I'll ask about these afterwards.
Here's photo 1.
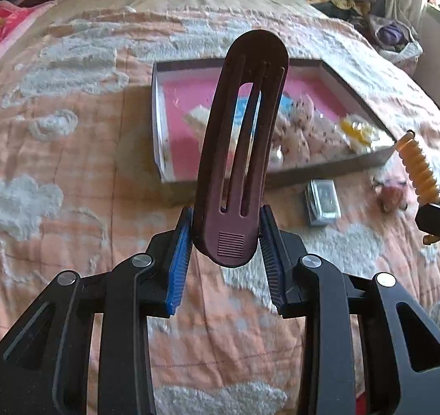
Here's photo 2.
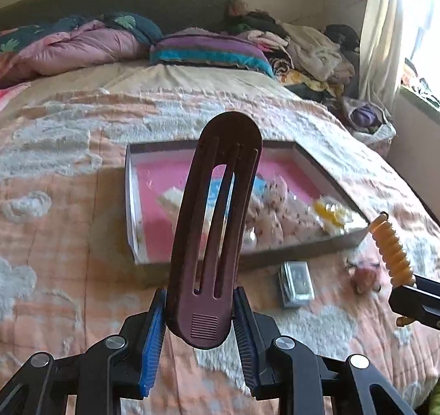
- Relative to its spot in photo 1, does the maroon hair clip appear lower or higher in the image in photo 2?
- lower
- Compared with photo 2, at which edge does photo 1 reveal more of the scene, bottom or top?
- bottom
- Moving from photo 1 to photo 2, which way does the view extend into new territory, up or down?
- up
